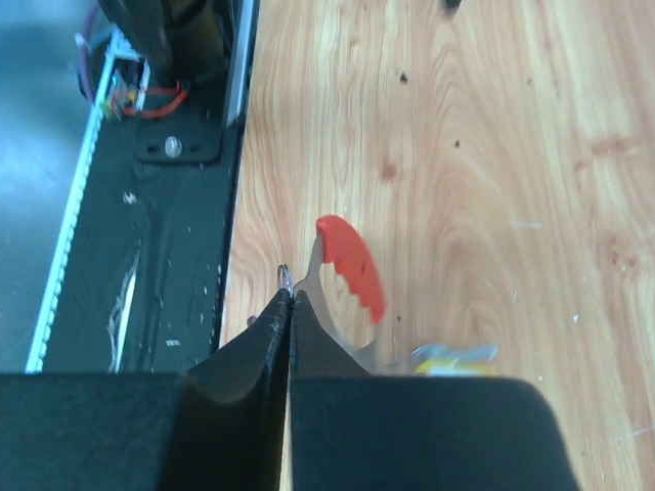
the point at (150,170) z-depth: 34cm.
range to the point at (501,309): 30cm.
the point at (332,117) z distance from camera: 36cm.
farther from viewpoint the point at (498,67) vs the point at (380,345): The point at (498,67).
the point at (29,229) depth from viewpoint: 33cm.
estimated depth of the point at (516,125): 35cm.
